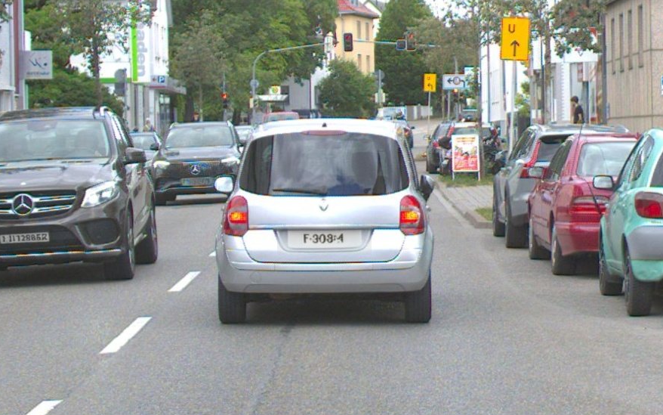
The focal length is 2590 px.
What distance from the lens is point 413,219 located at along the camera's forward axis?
1919cm

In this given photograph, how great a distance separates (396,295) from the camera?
1900 centimetres

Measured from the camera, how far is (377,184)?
746 inches

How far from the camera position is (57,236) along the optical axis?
25881 millimetres

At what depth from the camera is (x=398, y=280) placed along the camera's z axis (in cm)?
1894

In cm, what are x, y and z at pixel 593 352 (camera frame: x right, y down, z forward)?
(183, 101, 1807)

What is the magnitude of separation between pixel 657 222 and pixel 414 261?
7.64 feet

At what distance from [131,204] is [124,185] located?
215mm

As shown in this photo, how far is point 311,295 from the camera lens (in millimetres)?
19009

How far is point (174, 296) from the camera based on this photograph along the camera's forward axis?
78.6ft

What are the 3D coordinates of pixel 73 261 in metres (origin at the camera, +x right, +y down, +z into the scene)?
(-2.59, 0.54, 26.18)

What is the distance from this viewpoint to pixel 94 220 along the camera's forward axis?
85.4 feet

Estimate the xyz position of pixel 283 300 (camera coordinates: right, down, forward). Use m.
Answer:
(-0.35, 0.68, 19.03)

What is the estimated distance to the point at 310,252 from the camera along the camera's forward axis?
753 inches
